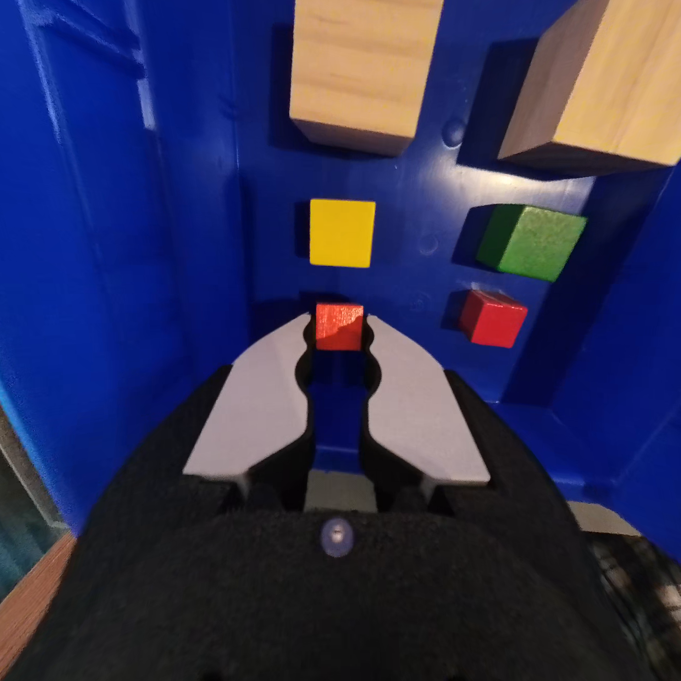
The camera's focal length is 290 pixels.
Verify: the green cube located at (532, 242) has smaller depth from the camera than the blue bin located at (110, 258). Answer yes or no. No
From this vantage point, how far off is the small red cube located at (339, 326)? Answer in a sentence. The small red cube located at (339, 326) is at a depth of 13.3 cm.
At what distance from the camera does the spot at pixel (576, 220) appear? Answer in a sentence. The camera sees the spot at pixel (576, 220) at a depth of 10.6 cm.
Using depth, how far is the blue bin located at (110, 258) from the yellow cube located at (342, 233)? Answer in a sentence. Going straight from the blue bin located at (110, 258) to the yellow cube located at (342, 233) covers 7.5 cm.
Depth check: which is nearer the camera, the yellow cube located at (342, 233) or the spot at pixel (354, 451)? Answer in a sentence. In the comparison between the yellow cube located at (342, 233) and the spot at pixel (354, 451), the closer to the camera is the yellow cube located at (342, 233).
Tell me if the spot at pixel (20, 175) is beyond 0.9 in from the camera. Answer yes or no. Yes
